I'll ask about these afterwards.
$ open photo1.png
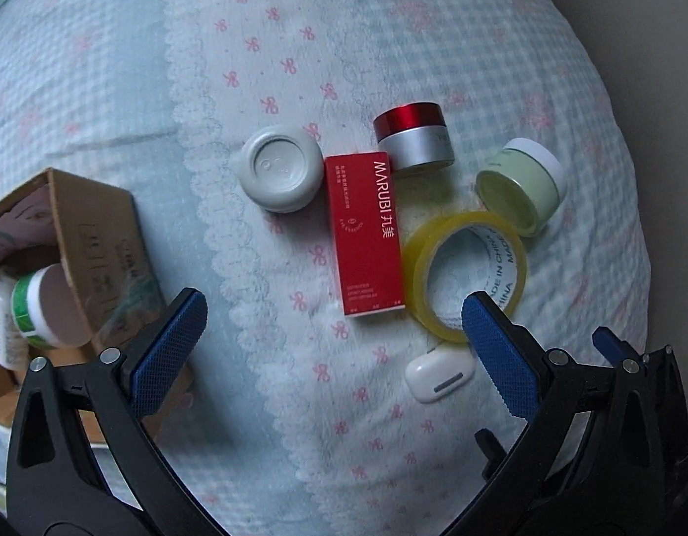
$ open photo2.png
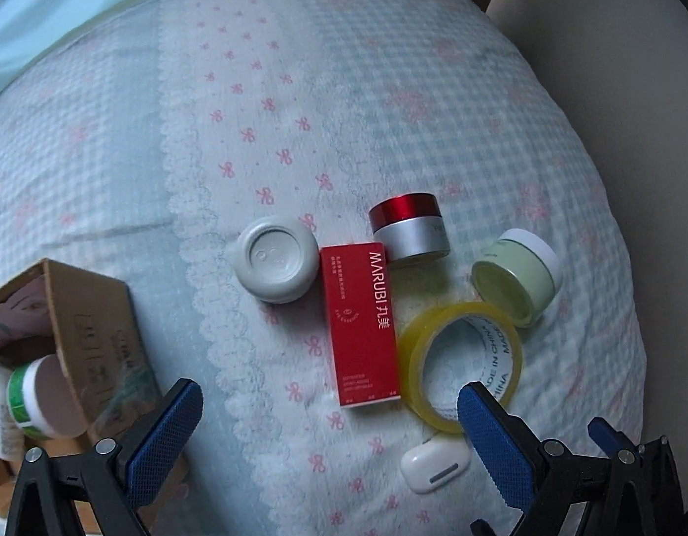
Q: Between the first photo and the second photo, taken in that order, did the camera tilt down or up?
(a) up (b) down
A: (a) up
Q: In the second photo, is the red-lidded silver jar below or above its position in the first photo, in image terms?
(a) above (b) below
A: (b) below
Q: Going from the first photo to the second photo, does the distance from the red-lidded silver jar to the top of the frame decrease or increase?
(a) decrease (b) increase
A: (b) increase
